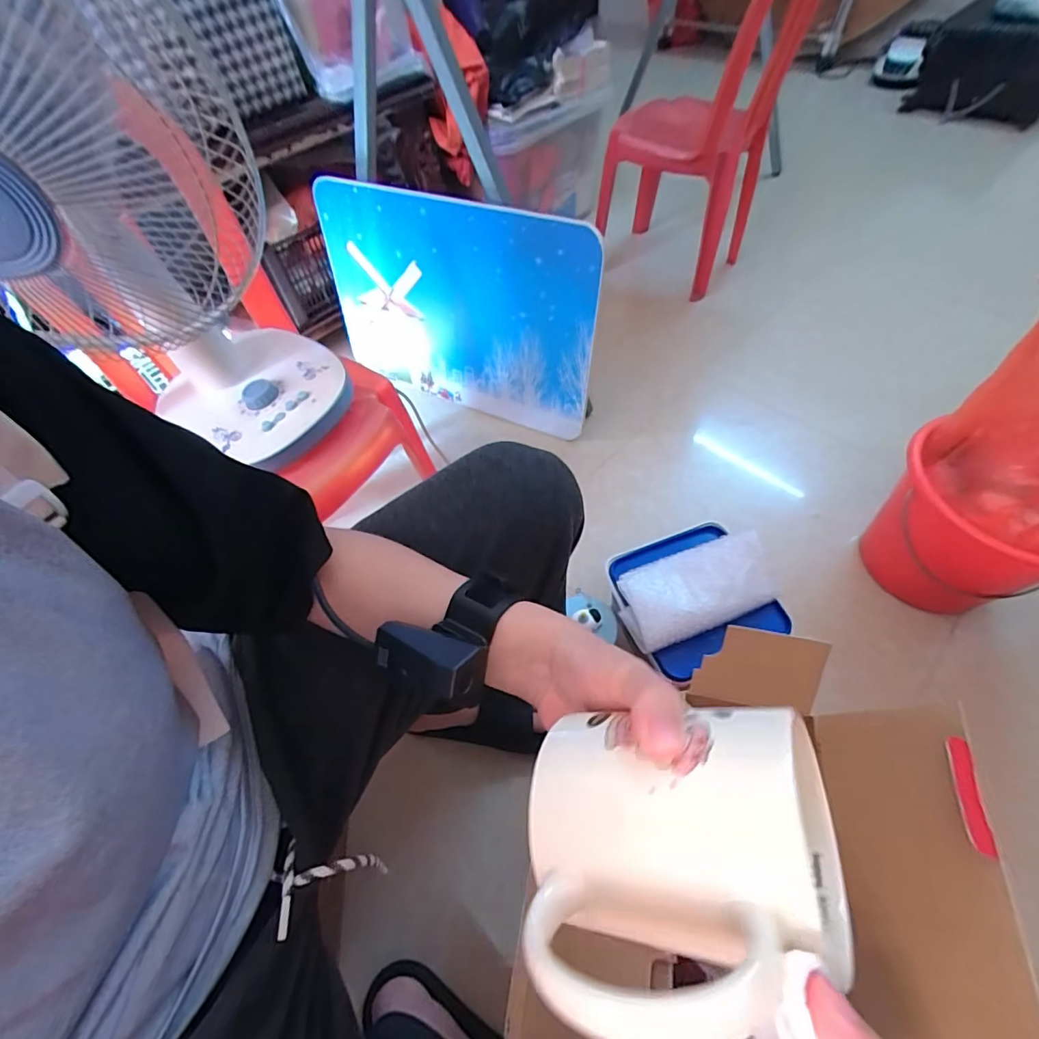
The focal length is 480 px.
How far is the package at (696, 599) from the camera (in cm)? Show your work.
Edge pixels: (622, 620), (767, 560)
Real size ≈ 20.3 cm
Size in the image = √((767 − 622)² + (620 − 560)²) = 157 px
Distance = focal length × real size ÷ size in the image = 480 × 20.3 ÷ 157 = 62.1 cm
